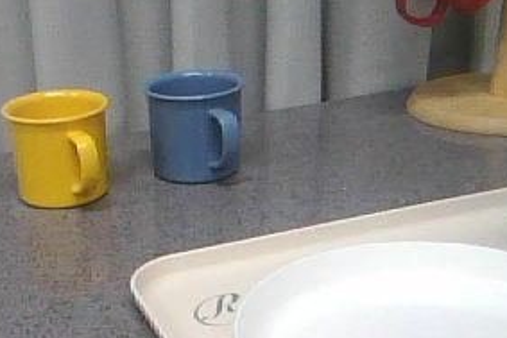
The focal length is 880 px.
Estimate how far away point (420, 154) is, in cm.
67.9
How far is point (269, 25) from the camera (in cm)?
78.8
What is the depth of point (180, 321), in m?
0.472
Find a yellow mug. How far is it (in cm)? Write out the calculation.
Pixel: (56, 124)
Opposite edges: (15, 148), (106, 148)
Size in pixels = 106 - 15 = 91 px
Physical size ≈ 6.6 cm
Depth = focal length × physical size / size in pixels = 880 × 6.6 / 91 = 63.8 cm
